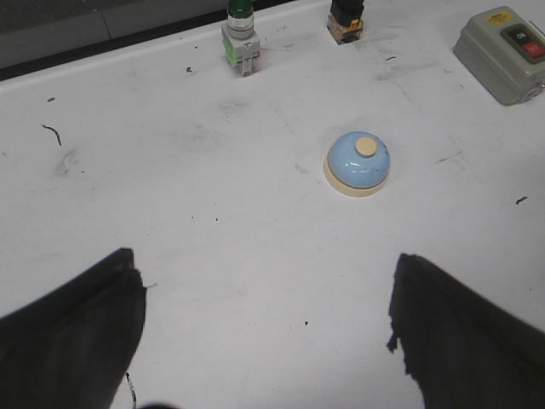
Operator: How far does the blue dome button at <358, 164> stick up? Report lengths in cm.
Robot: approx. 4.3 cm
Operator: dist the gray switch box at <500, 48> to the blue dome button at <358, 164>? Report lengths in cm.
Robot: approx. 21.0 cm
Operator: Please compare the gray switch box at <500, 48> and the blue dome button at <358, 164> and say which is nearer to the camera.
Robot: the blue dome button
